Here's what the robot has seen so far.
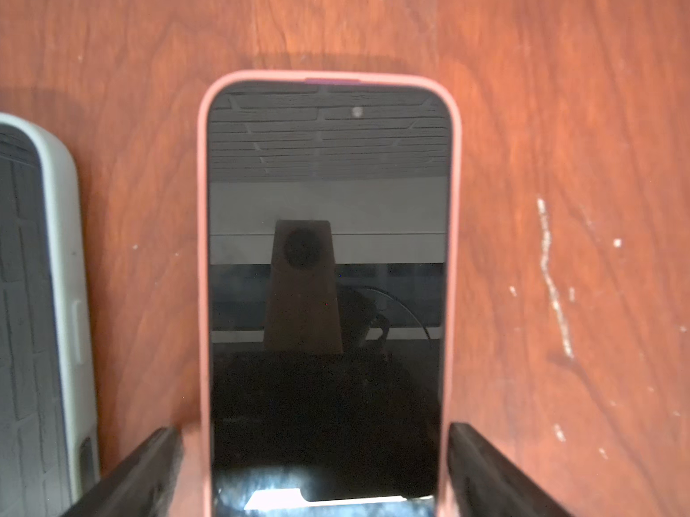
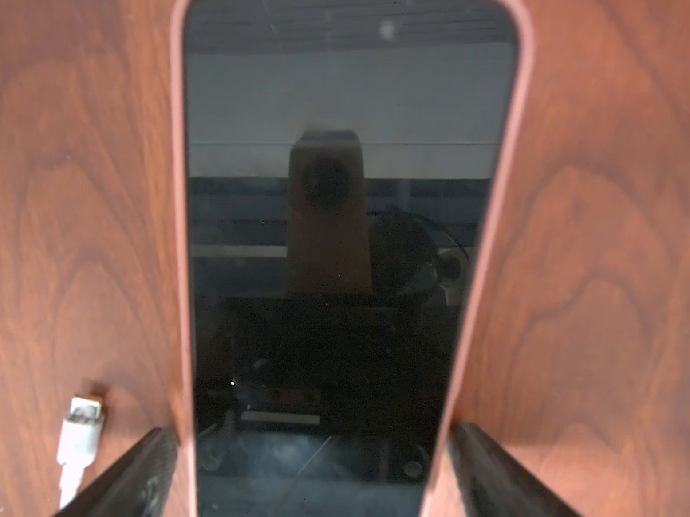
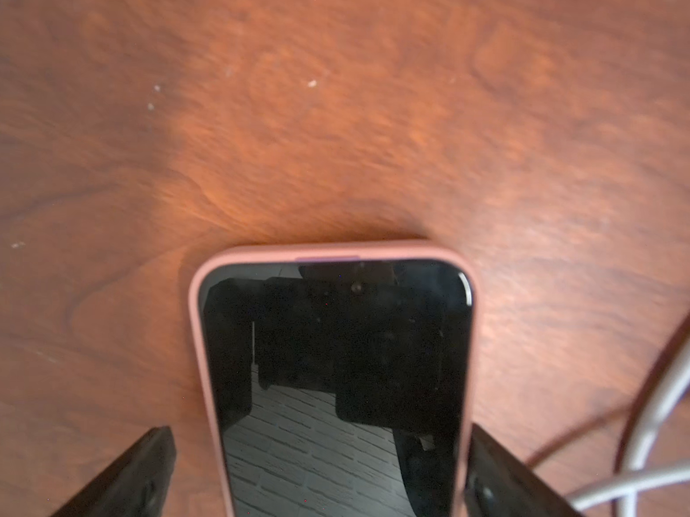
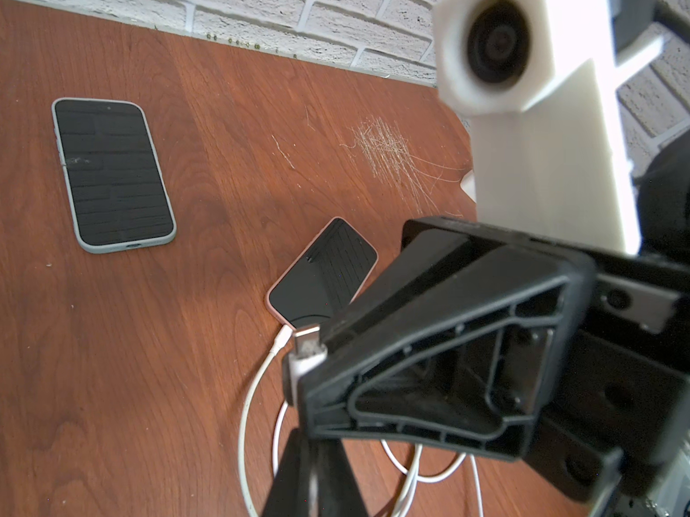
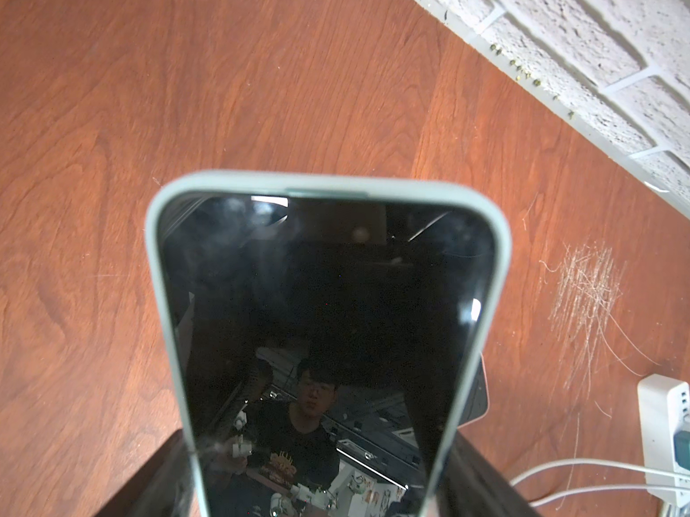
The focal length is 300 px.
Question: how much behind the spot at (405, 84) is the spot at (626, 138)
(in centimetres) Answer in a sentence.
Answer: The spot at (626, 138) is farther by 14.8 cm.

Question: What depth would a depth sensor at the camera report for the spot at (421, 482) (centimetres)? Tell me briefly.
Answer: Maybe 8.3 cm.

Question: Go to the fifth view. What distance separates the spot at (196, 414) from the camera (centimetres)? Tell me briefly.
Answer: About 7.4 cm.

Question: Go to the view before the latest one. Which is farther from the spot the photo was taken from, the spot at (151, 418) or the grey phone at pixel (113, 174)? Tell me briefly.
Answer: Probably the grey phone at pixel (113, 174).

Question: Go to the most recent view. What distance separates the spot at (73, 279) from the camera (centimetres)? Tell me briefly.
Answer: Estimated at 19.6 cm.

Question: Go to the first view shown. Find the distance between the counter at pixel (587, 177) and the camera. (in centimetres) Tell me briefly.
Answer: 11.2 cm, roughly.

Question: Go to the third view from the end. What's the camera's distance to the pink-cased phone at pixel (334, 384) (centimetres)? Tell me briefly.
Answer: Roughly 9.0 cm from the viewpoint.

